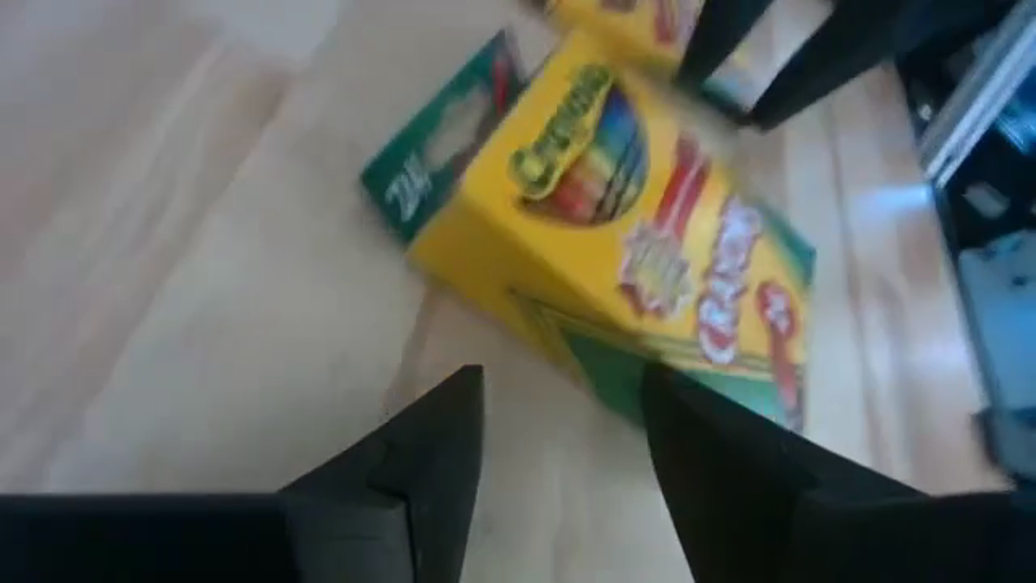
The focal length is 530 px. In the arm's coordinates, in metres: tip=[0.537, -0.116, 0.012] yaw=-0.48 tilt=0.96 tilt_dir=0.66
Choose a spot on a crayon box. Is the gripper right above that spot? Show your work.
Crayon box: pixel (622, 258)
Spot straight below the gripper: (536, 403)
Offset right in the image ≈ 0.003 m
Offset up in the image ≈ 0.024 m
Image right, in the arm's axes = (cos(yaw), sin(yaw)) = (cos(-0.48), sin(-0.48)) = (0.887, -0.462)
Image up, in the arm's axes = (-sin(yaw), cos(yaw)) = (0.462, 0.887)
Move = offset right * image right + offset up * image up = 0.003 * (0.887, -0.462) + 0.024 * (0.462, 0.887) = (0.014, 0.020) m
Goal = tip + move = (0.537, -0.116) + (0.014, 0.020) = (0.551, -0.096) m
Distance to move = sqrt(0.014^2 + 0.020^2) = 0.024 m
Lined up (within 0.02 m)? 0.024 >= 0.02, so no
